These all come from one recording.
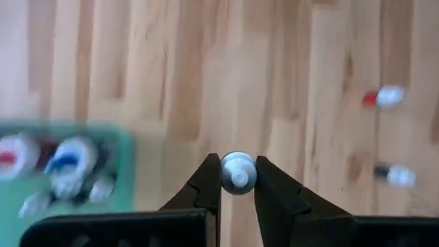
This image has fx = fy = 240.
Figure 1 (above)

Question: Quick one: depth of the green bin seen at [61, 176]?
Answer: 18.0 cm

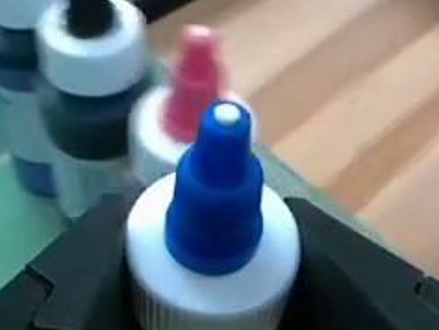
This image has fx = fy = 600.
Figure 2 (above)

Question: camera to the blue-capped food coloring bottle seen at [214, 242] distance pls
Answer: 8.4 cm

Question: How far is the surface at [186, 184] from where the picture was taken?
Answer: 8.2 cm

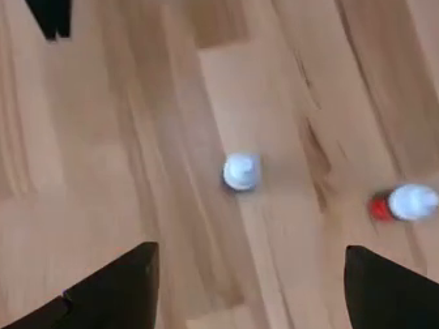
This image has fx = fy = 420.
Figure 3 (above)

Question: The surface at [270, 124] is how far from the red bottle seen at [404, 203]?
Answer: 8.4 cm

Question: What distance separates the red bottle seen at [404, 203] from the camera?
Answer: 20.5 cm

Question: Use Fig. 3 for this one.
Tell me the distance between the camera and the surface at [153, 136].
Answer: 24.0 cm

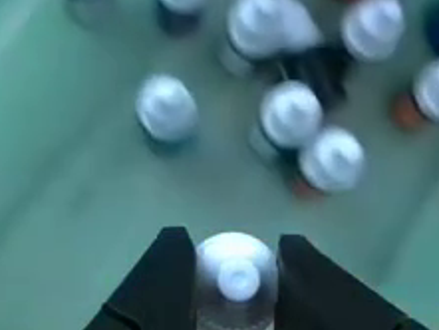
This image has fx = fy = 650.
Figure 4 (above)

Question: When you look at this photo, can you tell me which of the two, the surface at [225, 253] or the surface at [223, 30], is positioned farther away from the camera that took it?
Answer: the surface at [223, 30]

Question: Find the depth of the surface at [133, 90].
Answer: 24.1 cm

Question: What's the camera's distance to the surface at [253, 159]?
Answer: 24.1 cm

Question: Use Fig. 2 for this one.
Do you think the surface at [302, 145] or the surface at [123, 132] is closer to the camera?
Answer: the surface at [123, 132]

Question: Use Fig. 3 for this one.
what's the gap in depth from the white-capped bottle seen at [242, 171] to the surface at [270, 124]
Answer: 4.9 cm

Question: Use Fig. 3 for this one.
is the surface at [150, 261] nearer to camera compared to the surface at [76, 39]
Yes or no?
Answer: yes

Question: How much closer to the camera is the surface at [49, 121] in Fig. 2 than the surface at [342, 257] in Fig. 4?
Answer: 7.1 cm

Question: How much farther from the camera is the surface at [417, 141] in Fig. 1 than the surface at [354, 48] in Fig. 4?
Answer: 7.0 cm

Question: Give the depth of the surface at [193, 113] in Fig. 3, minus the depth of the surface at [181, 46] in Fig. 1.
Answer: -4.5 cm

